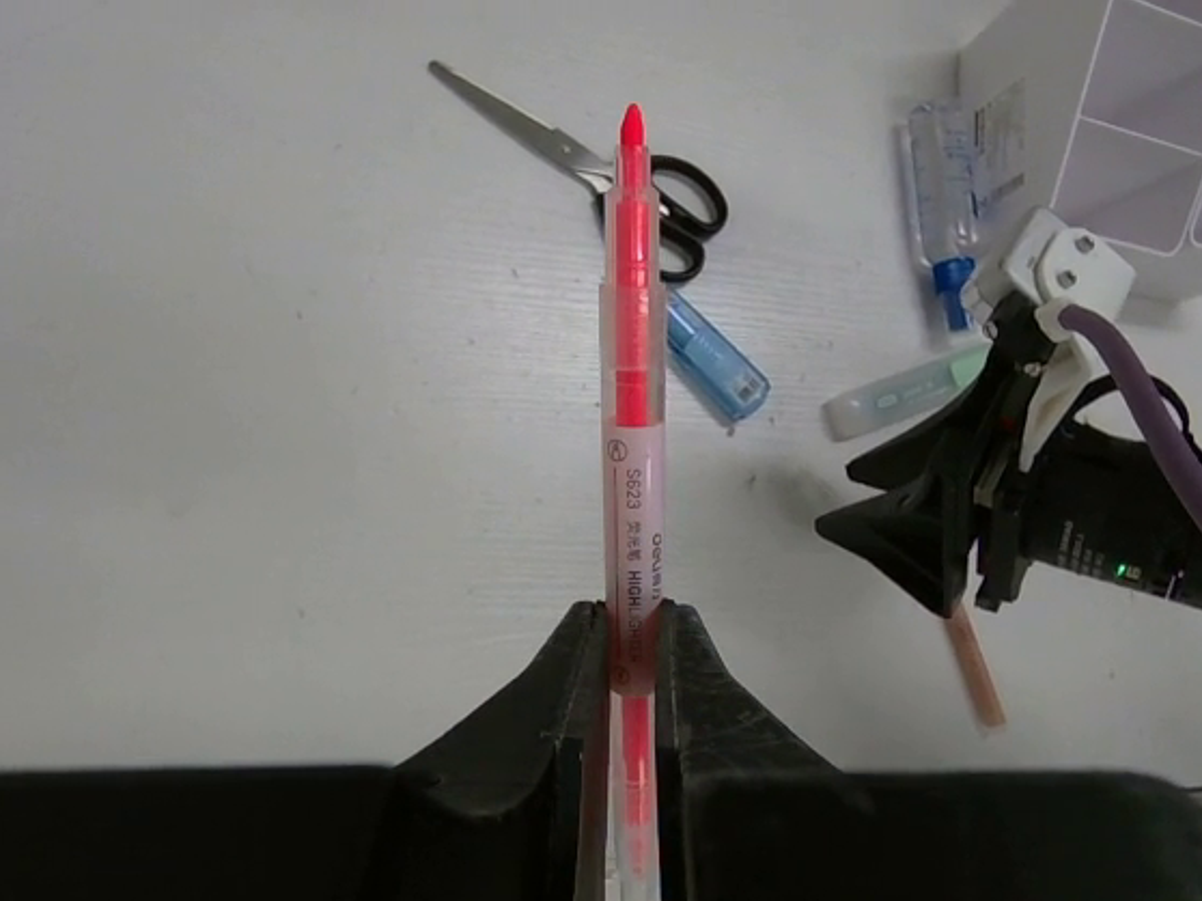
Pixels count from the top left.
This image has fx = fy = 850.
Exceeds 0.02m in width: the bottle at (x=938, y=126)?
Yes
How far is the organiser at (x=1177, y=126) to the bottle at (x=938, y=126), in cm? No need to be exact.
Approx. 13cm
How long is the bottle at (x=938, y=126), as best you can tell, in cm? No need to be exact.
Approx. 13cm
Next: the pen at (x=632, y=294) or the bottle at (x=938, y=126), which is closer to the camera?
The pen
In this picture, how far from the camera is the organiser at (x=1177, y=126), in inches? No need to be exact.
Approx. 18in
